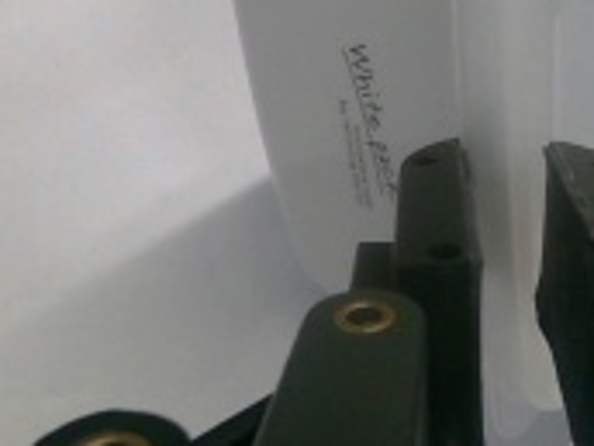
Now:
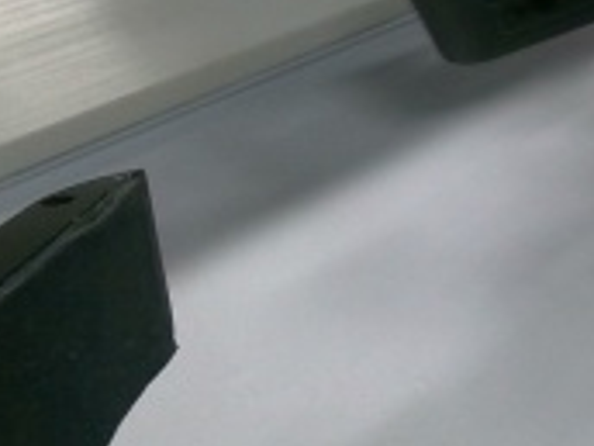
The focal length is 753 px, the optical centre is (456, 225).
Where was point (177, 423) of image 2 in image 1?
out of view
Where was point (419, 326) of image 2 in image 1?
out of view
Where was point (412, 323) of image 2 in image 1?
out of view
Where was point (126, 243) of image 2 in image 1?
on the gripper
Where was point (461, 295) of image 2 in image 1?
out of view
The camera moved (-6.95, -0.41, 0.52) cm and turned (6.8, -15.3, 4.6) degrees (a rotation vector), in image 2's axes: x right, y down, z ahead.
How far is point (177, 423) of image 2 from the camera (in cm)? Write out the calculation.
Same point in image 1: out of view, so can't triangulate
Depth by eye: about 14.8 cm
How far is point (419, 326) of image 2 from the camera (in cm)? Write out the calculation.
Same point in image 1: out of view, so can't triangulate
Depth by eye: about 17.1 cm
